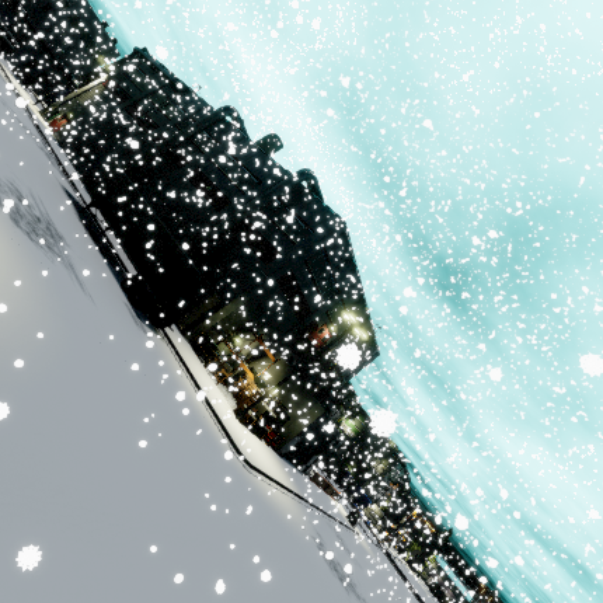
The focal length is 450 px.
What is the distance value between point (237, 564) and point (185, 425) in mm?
6496

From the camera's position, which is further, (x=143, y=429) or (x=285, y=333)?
(x=285, y=333)

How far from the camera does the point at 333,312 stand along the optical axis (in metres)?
43.3

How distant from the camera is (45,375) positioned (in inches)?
417

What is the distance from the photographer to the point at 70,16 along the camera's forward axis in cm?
7294

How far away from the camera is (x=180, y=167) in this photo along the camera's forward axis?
44.2 metres

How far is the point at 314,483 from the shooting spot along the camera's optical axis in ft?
150

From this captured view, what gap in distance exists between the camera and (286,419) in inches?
1443

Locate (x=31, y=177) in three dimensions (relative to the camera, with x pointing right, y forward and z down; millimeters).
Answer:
(-14211, 25349, -6659)

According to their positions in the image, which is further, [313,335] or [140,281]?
[313,335]

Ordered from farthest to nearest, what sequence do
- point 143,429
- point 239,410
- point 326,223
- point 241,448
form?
1. point 326,223
2. point 239,410
3. point 241,448
4. point 143,429

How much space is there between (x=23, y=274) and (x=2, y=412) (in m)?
12.3

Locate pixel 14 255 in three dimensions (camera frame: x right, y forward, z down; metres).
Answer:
(-8.44, 14.28, -1.39)

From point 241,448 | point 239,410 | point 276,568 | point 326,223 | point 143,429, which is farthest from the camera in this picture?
point 326,223

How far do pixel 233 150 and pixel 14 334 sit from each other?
21.0ft

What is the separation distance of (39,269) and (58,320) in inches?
109

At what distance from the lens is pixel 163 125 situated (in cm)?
4845

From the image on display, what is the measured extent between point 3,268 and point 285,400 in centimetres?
2704

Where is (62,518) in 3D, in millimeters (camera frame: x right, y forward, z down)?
(-3748, 7642, 3419)

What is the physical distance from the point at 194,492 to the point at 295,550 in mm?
8727

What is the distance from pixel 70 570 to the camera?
6972mm

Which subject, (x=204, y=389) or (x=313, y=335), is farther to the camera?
(x=313, y=335)

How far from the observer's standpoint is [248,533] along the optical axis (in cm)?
1582
